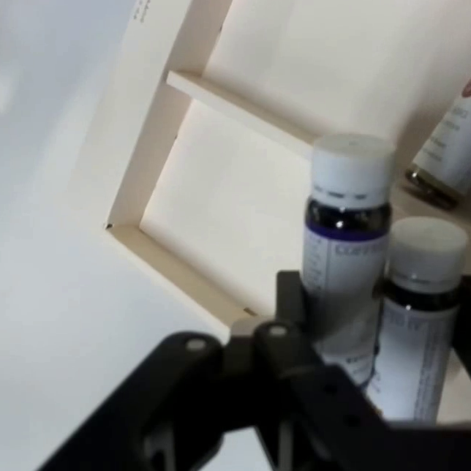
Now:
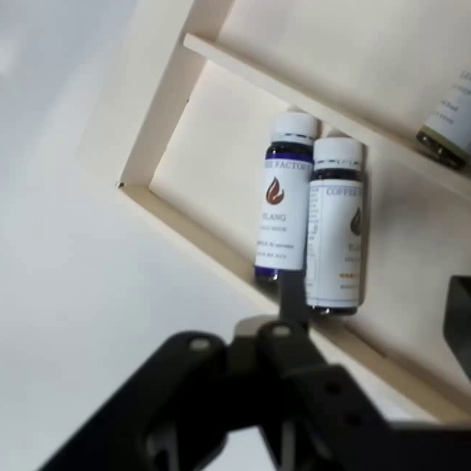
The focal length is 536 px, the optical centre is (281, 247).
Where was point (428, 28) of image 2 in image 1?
[416, 59]
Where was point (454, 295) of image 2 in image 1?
moved
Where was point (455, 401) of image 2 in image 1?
hidden
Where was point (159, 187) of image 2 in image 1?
[150, 228]
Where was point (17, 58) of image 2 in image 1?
[13, 97]
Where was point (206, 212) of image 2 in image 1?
[195, 253]
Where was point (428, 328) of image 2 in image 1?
hidden
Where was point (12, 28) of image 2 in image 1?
[8, 68]
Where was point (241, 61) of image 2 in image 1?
[224, 99]
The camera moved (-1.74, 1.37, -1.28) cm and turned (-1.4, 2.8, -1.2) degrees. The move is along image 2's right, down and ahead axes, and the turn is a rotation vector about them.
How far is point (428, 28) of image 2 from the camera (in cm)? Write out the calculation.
In image 1: (416, 59)
Lens distortion: small
Without the rotation = (416, 59) rotated by (1.4, -2.8, 1.2) degrees = (394, 49)
Parallax in x = 394 - 428 = -34 px
Pixels from centre = 394 - 281 = 113 px
Depth = (focal length · move right - pixels from centre · move ahead) / parallax = (536 · (-1.74) - 113 · (-1.28)) / (-34) = (-932.64 - (-144.64)) / (-34) = -788 / (-34) = 23.2 cm
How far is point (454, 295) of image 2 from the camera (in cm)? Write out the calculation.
In image 1: it moved, so can't triangulate
Depth ≈ 16.2 cm
